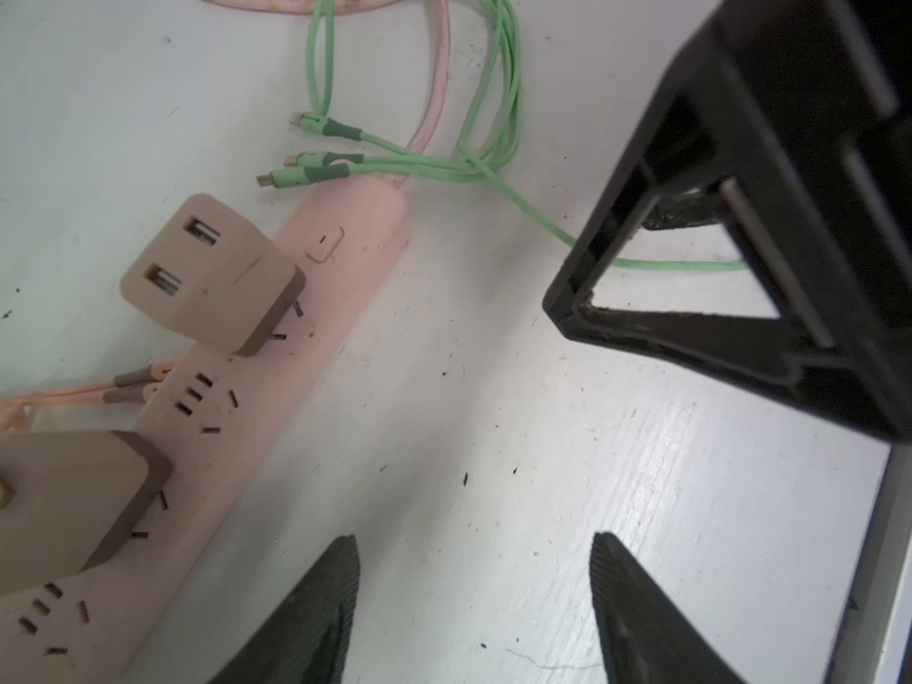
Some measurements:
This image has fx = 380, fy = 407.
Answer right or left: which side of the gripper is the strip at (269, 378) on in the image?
Left
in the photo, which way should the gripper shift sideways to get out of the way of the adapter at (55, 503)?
Right
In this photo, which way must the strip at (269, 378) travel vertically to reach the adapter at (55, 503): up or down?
Down
